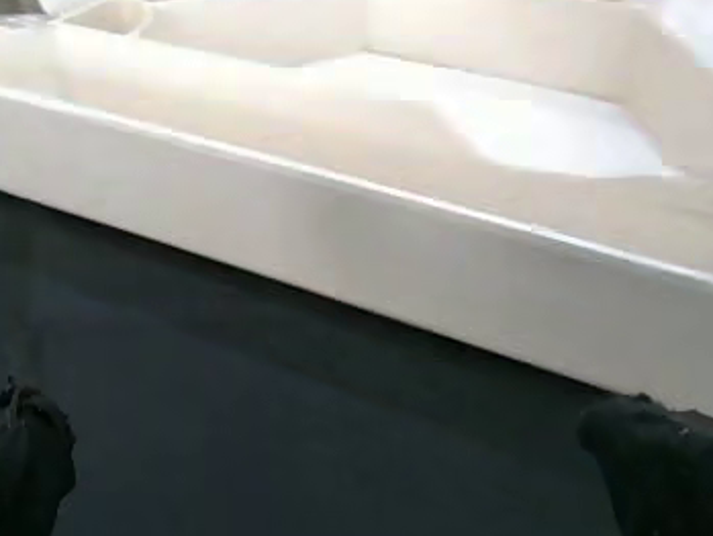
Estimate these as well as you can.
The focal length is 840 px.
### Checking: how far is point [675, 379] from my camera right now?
About 7 inches.

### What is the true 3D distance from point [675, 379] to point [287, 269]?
About 4 inches.

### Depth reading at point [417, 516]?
About 7 inches.

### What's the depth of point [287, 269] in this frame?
About 9 inches.

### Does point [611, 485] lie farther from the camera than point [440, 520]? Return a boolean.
False

